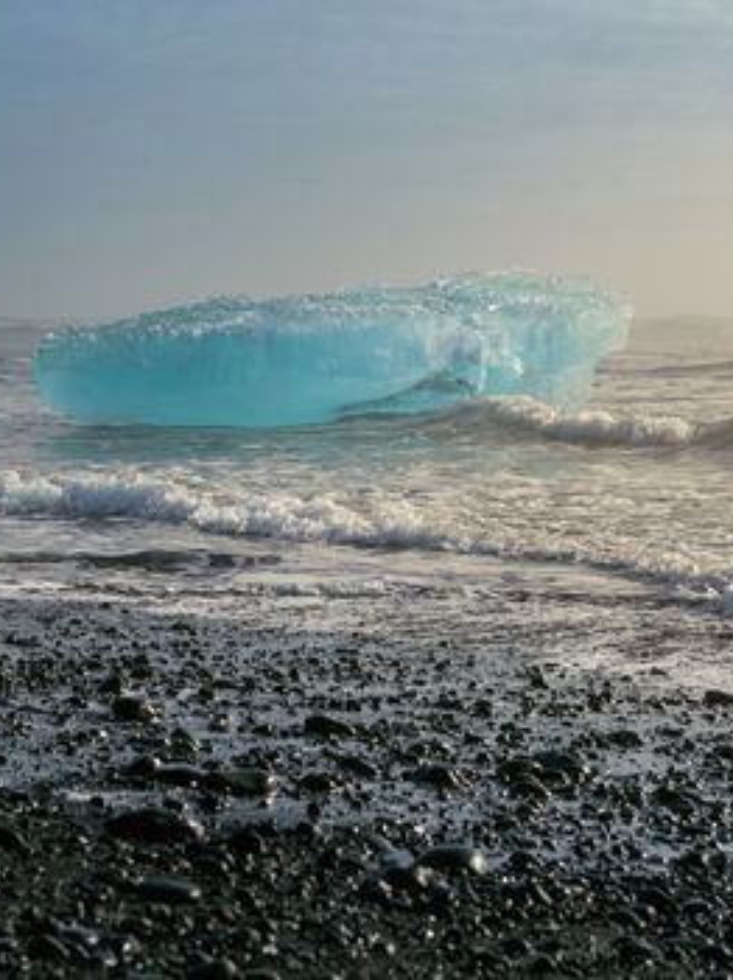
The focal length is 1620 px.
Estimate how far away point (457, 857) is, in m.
4.973
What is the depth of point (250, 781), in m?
5.912
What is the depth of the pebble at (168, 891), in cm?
464.8
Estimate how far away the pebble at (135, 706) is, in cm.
723.8
